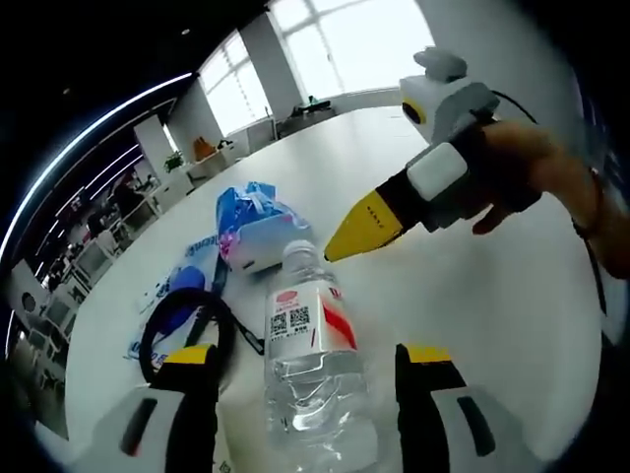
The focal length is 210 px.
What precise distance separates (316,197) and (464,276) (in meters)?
0.260

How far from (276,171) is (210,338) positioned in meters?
0.472

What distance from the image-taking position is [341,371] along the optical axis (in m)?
0.090

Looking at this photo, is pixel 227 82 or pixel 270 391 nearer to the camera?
pixel 270 391

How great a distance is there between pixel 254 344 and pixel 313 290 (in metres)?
0.084

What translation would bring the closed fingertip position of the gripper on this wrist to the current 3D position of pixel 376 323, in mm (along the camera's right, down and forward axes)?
(54, 8, 31)

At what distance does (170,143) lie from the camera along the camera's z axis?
424.2 centimetres

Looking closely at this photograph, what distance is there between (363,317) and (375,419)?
0.277ft

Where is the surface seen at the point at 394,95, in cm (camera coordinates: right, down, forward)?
(80.2, -151.8, 151.6)

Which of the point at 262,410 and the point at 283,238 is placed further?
the point at 283,238

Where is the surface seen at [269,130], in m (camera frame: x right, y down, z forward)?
(-0.516, -1.434, 2.184)

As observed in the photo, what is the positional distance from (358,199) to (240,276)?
199 mm

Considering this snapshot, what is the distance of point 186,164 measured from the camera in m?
2.989

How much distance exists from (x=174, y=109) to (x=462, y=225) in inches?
262.90

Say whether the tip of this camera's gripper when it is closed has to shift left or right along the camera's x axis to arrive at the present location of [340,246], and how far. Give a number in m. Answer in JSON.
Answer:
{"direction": "right", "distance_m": 0.019}

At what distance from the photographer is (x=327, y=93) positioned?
1.997m

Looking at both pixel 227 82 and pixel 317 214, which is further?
pixel 227 82

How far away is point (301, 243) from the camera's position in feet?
0.639

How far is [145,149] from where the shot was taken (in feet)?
11.991

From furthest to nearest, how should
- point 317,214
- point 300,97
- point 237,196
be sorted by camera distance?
point 300,97 → point 317,214 → point 237,196

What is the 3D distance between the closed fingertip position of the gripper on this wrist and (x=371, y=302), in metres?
0.072

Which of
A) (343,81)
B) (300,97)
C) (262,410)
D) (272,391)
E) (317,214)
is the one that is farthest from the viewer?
(300,97)

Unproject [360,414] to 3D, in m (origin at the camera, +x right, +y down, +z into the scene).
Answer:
(0.023, 0.079, 0.076)

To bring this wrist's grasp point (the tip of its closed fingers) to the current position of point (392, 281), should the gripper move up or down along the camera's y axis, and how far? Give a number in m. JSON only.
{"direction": "up", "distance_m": 0.022}

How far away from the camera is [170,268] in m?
0.335

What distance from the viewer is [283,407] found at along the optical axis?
8.0cm

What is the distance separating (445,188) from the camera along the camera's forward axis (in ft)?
0.295
